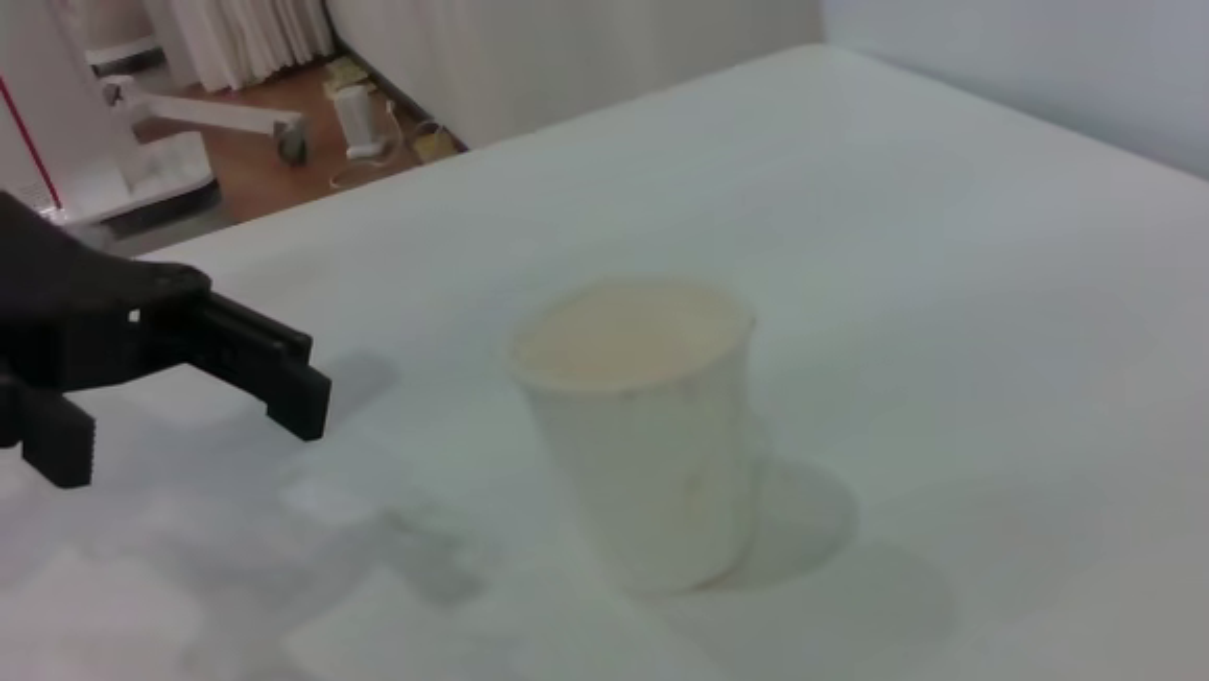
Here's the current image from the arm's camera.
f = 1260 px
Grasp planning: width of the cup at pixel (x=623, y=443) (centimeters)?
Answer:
6.3 cm
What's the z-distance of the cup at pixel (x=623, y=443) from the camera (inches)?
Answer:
14.0 in
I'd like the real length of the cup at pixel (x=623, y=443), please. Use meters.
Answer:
0.097 m
